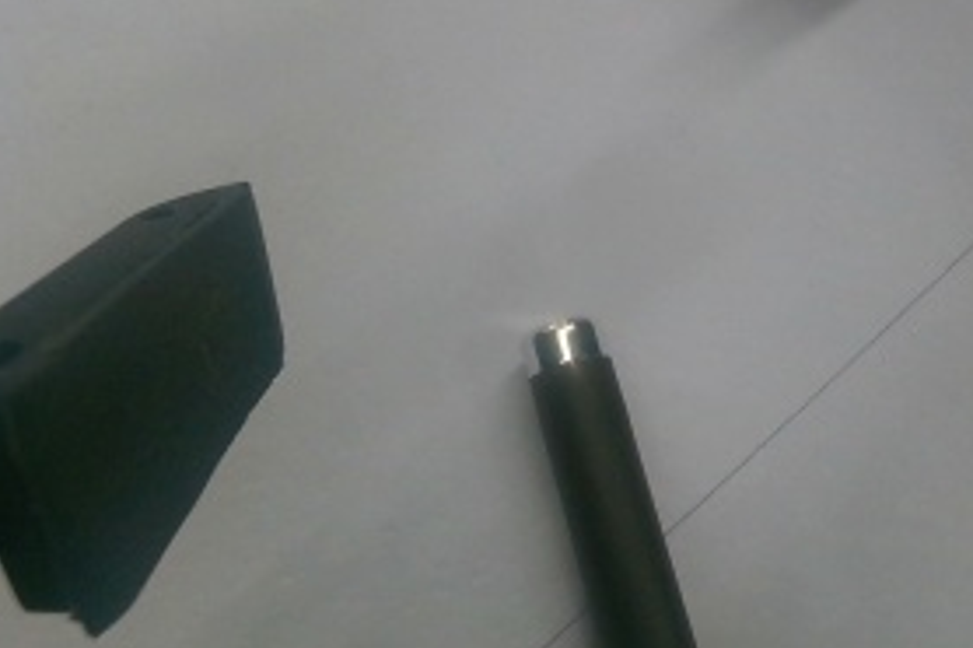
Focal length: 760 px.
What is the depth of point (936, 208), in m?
0.217
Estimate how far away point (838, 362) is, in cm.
19.4
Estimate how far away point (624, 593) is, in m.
0.155
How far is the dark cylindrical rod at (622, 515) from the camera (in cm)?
16.3
